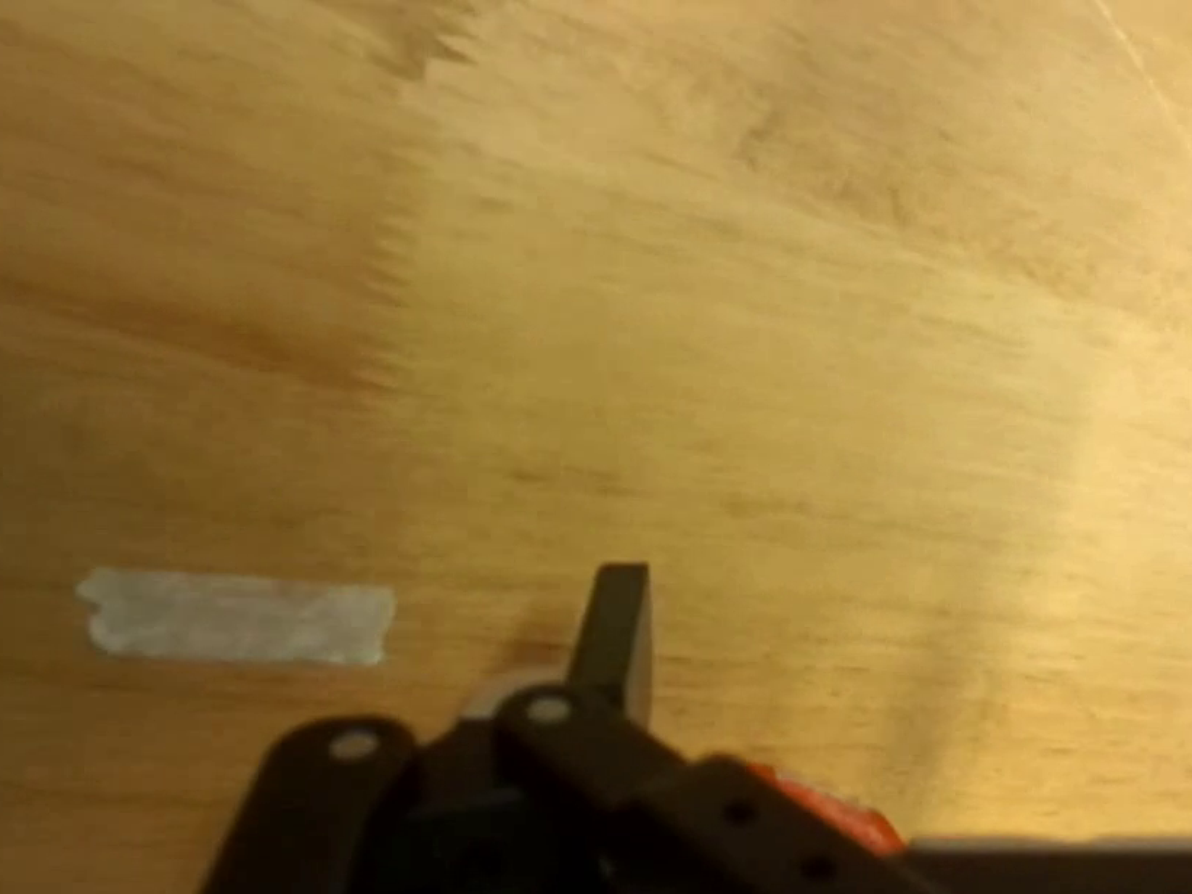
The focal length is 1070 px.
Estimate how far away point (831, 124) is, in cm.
17.8
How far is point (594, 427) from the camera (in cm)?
17.3
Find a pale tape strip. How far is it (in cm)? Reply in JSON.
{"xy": [238, 617], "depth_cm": 15.7}
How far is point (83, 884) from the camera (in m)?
0.156
